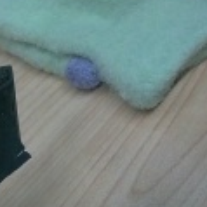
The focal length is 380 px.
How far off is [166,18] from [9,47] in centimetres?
7.7

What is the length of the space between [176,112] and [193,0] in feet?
0.16

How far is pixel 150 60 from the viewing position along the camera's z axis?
14.5 cm

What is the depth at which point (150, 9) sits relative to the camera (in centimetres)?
15.9

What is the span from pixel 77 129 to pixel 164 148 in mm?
36

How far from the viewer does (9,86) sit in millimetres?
90

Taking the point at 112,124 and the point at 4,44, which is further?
the point at 4,44

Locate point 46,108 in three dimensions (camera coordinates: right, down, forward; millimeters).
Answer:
(-23, 2, 164)

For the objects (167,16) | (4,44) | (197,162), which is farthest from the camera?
(4,44)

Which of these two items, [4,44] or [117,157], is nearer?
[117,157]

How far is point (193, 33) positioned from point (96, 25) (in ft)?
0.14

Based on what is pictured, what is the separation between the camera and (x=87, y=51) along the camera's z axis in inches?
6.18

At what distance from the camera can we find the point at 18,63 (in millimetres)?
186

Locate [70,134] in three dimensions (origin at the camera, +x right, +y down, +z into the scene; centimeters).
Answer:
(-1.2, 1.2, 15.2)

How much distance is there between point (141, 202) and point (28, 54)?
88 mm

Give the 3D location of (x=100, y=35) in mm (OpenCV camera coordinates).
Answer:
(-1, -29, 159)

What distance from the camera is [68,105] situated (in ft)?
0.53

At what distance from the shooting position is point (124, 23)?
0.521ft

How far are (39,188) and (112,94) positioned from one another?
1.82 inches

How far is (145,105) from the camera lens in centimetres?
14.6

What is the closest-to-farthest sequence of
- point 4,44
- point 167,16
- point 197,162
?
point 197,162 < point 167,16 < point 4,44

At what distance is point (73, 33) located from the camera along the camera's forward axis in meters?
0.16
